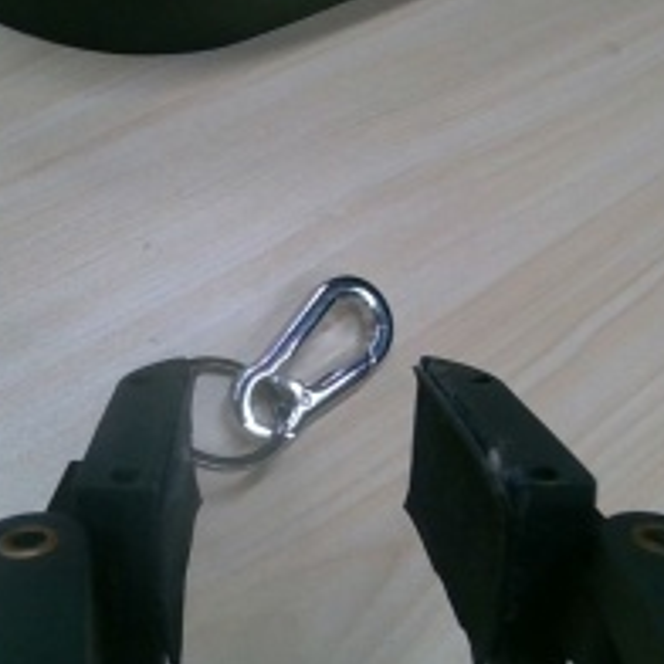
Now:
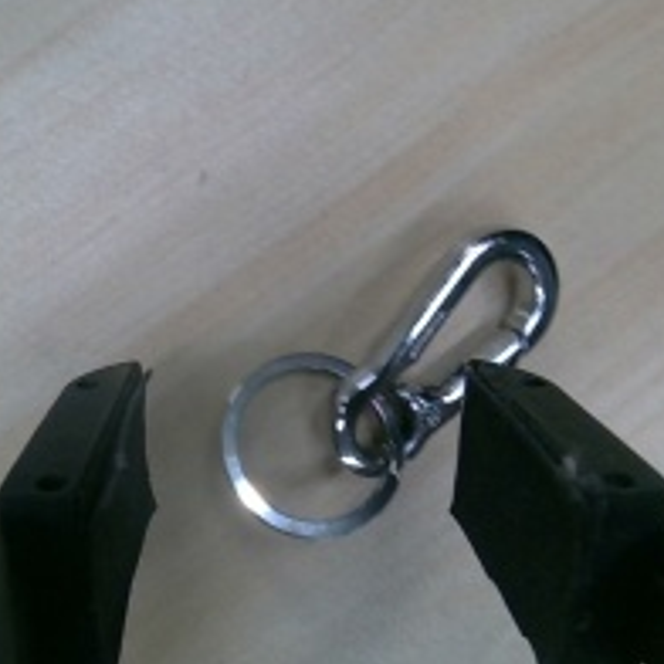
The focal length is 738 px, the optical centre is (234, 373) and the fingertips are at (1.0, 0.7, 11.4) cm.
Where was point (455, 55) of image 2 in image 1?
[316, 189]
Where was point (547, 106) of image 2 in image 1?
[378, 221]
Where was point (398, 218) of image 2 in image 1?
[281, 279]
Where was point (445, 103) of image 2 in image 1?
[312, 214]
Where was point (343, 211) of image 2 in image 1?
[245, 271]
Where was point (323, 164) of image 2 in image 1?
[230, 243]
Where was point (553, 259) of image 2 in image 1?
[389, 309]
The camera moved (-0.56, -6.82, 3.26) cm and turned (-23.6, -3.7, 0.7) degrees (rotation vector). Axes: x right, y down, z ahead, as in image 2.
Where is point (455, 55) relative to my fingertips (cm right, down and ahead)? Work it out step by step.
In image 1: (316, 189)
Lens distortion: small
Corrected for the turn = (316, 189) rotated by (23.6, 3.7, -0.7) degrees = (385, -202)
Disparity in y = -202 - 55 = -257 px
Pixels from centre = -202 - 373 = -575 px
Depth = (focal length * move down - pixels from centre * move ahead) / disparity = (738 * (-6.82) - (-575) * 3.26) / (-257) = (-5033.16 - (-1874.5)) / (-257) = -3158.66 / (-257) = 12.3 cm
Right of the camera = (x - centre x) * depth / focal length = (455 - 234) * 12.3 / 738 = 3.7 cm
Down from the camera = (y - centre y) * depth / focal length = (55 - 373) * 12.3 / 738 = -5.3 cm
From the fingertips = (right, down, depth) - fingertips = (3.7, -5.3, 12.3) - (1.0, 0.7, 11.4) = (2.7, -6.0, 0.9) cm
Would closing now pinch that exact spot? no
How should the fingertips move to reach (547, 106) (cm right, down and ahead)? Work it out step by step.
In image 1: (378, 221)
Lens distortion: small
Corrected for the turn = (378, 221) rotated by (23.6, 3.7, -0.7) degrees = (459, -157)
Disparity in y = -157 - 106 = -263 px
Pixels from centre = -157 - 373 = -530 px
Depth = (focal length * move down - pixels from centre * move ahead) / disparity = (738 * (-6.82) - (-530) * 3.26) / (-263) = (-5033.16 - (-1727.8)) / (-263) = -3305.36 / (-263) = 12.6 cm
Right of the camera = (x - centre x) * depth / focal length = (547 - 234) * 12.6 / 738 = 5.3 cm
Down from the camera = (y - centre y) * depth / focal length = (106 - 373) * 12.6 / 738 = -4.6 cm
From the fingertips = (right, down, depth) - fingertips = (5.3, -4.6, 12.6) - (1.0, 0.7, 11.4) = (4.3, -5.3, 1.2) cm
Would closing now pinch that exact spot? no
